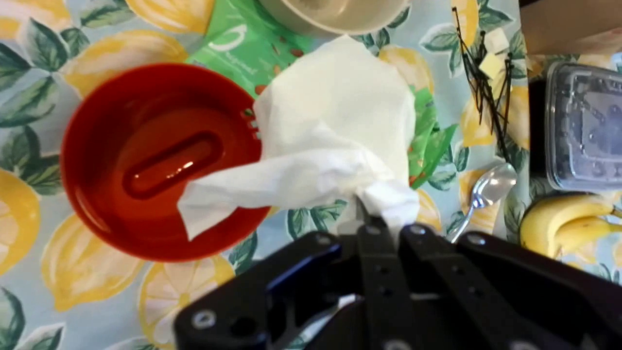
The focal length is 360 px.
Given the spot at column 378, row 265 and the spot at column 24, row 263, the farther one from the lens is the spot at column 24, row 263.
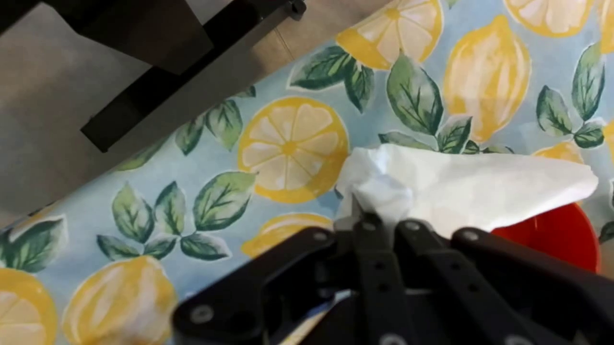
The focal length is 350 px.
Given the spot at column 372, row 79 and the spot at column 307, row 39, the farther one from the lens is the spot at column 307, row 39.
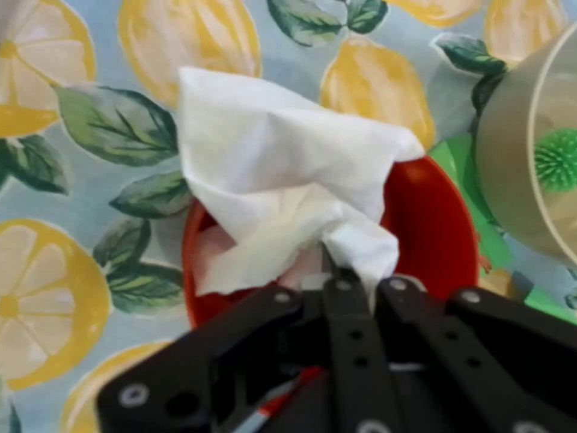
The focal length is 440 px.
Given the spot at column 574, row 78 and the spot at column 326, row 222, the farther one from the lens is the spot at column 574, row 78.
